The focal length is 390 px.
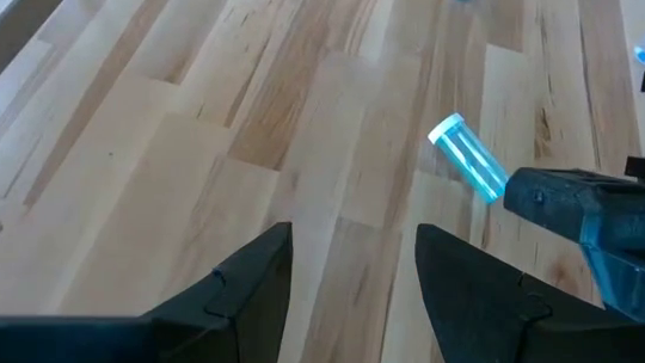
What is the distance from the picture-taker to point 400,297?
23.5cm

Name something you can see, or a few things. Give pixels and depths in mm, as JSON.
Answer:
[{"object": "pale bluish bottle", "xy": [466, 161], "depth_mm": 264}]

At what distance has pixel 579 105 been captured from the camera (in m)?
0.314

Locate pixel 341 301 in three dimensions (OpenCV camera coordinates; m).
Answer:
(0.011, 0.071, 0.230)

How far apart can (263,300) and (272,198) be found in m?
0.183

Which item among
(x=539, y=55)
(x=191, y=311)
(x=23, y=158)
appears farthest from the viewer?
(x=539, y=55)

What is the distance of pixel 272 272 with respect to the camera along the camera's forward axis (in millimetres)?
77

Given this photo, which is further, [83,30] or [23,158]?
[83,30]

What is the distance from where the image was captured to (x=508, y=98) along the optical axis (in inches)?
12.16

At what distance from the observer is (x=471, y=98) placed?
30.5 cm

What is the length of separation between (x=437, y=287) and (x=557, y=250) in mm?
213

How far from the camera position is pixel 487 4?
355mm

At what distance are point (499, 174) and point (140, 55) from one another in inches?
10.74

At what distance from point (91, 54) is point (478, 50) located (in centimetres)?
30.9

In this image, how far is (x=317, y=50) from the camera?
12.15 inches

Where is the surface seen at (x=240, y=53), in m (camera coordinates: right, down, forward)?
(-0.064, -0.100, 0.300)

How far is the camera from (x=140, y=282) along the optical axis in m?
0.223

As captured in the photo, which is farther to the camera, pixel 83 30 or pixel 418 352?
pixel 83 30
